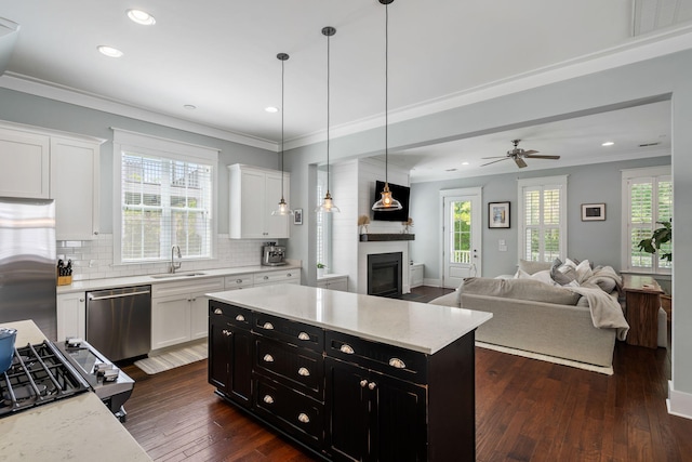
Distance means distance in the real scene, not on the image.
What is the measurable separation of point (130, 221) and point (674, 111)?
5496mm

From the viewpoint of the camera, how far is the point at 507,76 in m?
3.30

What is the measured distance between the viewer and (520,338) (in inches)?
161

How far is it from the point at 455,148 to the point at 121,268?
5.31 meters

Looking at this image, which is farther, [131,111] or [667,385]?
[131,111]

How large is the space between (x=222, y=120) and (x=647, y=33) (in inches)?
177

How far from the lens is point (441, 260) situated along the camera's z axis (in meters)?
8.75

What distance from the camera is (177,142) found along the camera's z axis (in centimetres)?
459

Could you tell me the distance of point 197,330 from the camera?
4262 mm

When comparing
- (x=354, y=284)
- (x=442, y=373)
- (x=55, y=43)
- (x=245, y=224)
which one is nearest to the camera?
(x=442, y=373)

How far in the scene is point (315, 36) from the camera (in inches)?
107

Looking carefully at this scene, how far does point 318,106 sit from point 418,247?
5878 mm

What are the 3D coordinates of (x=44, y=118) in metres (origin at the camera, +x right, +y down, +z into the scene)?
(-3.14, -1.17, 3.57)

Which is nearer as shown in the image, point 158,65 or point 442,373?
point 442,373

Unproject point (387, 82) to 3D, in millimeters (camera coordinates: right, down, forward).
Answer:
(424, -1507, 3488)

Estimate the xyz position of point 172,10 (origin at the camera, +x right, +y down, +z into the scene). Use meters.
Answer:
(-1.21, -1.53, 2.38)

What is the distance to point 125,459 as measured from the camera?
2.54ft

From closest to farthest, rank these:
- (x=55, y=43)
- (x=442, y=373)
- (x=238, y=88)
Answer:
(x=442, y=373) → (x=55, y=43) → (x=238, y=88)

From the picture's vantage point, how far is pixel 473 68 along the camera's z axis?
318 cm

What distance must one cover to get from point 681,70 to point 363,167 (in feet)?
14.2

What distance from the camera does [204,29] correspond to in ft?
8.58

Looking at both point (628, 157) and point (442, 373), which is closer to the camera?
point (442, 373)

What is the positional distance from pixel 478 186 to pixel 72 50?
7.63 metres
